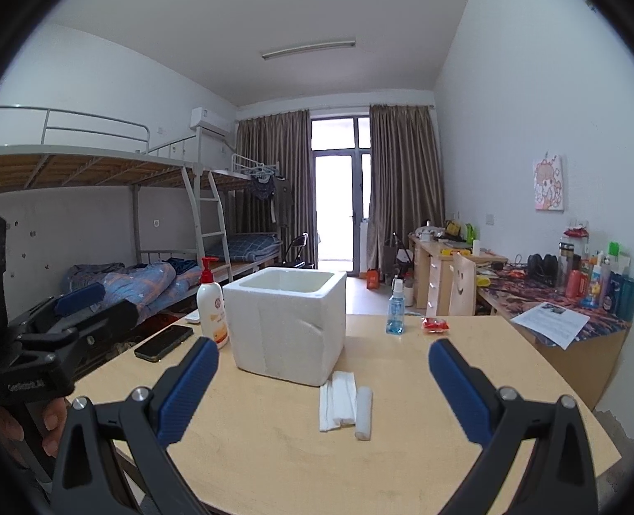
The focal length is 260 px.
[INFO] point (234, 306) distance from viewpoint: 40 centimeters
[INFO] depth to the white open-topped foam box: 37 centimeters
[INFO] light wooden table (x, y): (281, 452)
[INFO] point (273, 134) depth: 381 centimeters
